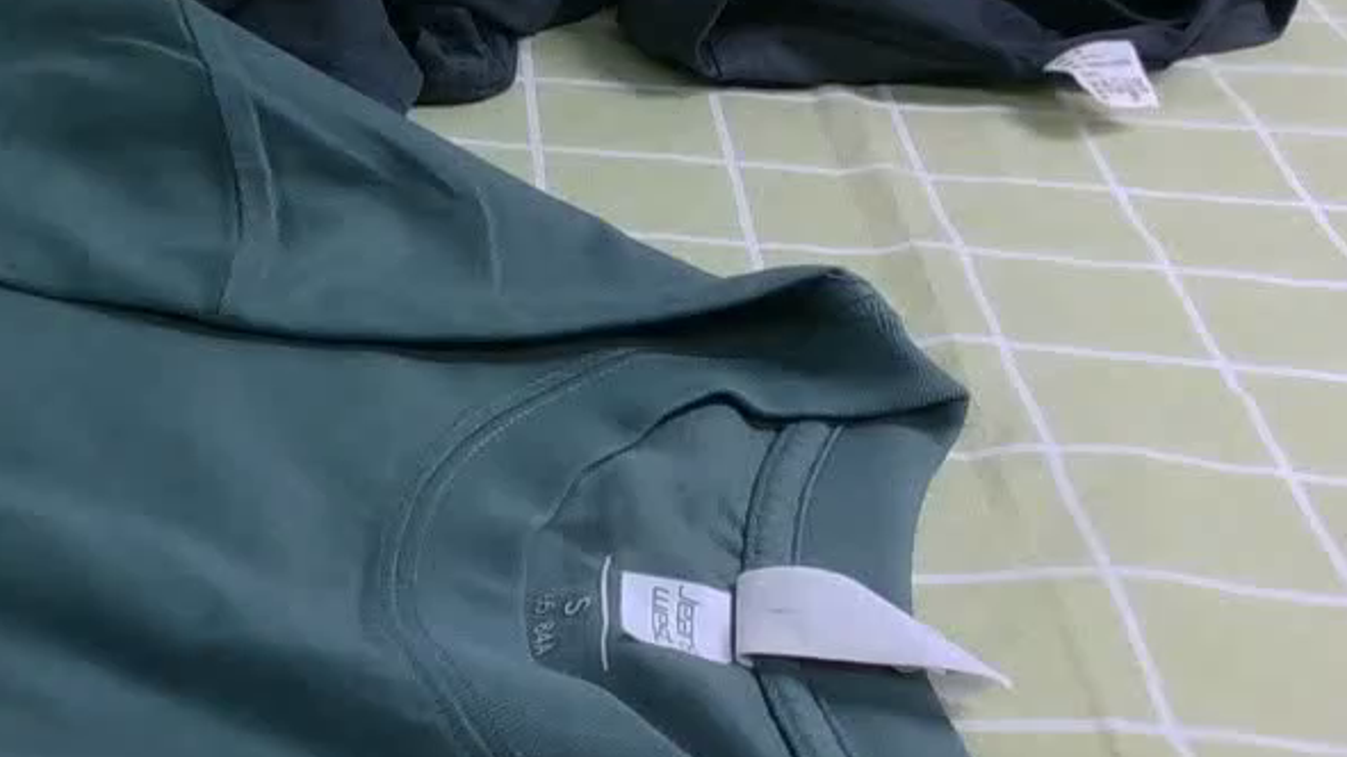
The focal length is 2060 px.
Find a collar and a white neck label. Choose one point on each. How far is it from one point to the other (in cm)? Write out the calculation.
Collar: at (823, 491), depth: about 39.6 cm
White neck label: at (709, 619), depth: about 36.1 cm
Gap in the image plane: about 3.4 cm
Depth gap = 39.6 - 36.1 = 3.5 cm
Straight-line distance = sqrt(gap in the image plane^2 + depth gap^2) = sqrt(3.4^2 + 3.5^2) = 4.9 cm
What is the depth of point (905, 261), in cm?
47.6
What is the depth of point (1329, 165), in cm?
53.4
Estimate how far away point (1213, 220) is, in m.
0.504
